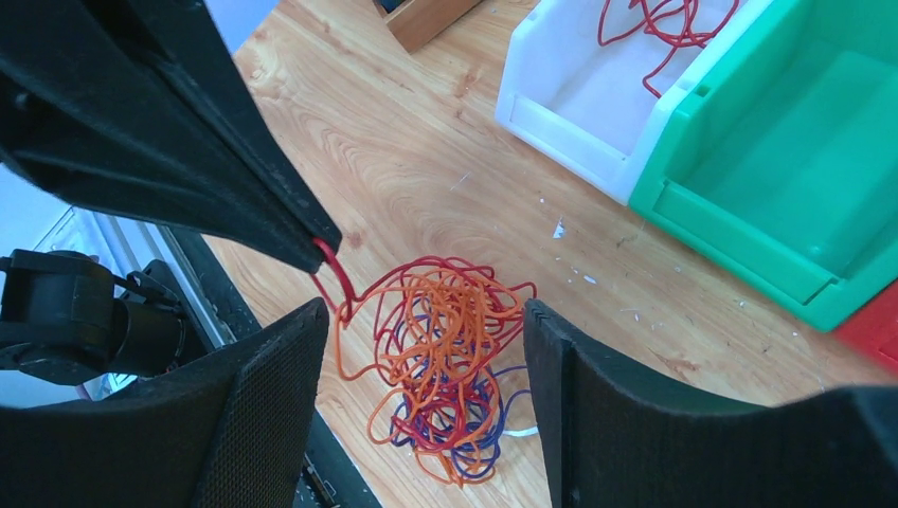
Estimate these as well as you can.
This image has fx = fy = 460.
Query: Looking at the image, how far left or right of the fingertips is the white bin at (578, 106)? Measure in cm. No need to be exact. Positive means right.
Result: 11
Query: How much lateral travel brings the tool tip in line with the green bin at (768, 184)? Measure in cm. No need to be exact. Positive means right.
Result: 21
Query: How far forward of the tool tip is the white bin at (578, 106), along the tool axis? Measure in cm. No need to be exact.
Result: 23
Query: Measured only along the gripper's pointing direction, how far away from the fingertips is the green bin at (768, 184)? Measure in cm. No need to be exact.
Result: 13
